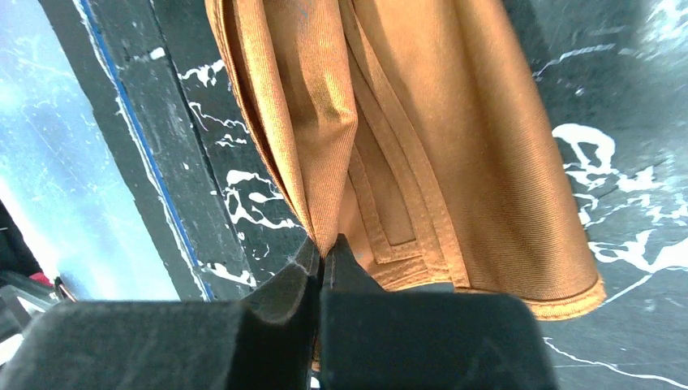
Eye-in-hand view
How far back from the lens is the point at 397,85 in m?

0.146 m.

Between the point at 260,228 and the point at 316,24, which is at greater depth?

The point at 260,228.

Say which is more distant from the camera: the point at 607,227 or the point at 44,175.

The point at 44,175.

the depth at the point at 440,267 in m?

0.169 m.

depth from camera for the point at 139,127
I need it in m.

0.264 m.

